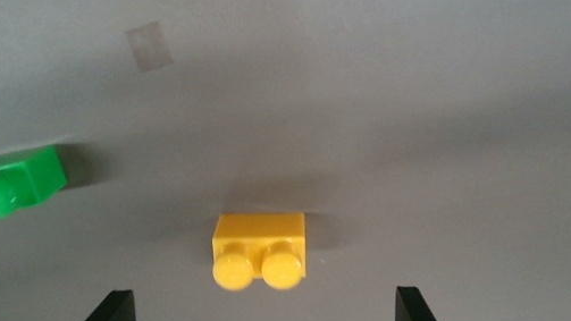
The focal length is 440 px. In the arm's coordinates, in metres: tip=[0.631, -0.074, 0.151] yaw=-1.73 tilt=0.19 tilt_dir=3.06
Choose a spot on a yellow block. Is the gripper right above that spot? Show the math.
Yellow block: at (254, 245)
Where the gripper would land: (277, 156)
Offset right in the image ≈ -0.016 m
Offset up in the image ≈ -0.051 m
Image right, in the arm's axes = (cos(yaw), sin(yaw)) = (cos(-1.73), sin(-1.73)) = (-0.159, -0.987)
Image up, in the arm's axes = (-sin(yaw), cos(yaw)) = (0.987, -0.159)
Move = offset right × image right + offset up × image up = -0.016 × (-0.159, -0.987) + (-0.051) × (0.987, -0.159) = (-0.048, 0.024) m
Goal = tip + move = (0.631, -0.074) + (-0.048, 0.024) = (0.583, -0.050) m
Length of the move = √((-0.048)² + 0.024²) = 0.054 m
Lined up (within 0.02 m)? 0.054 ≥ 0.02, so no
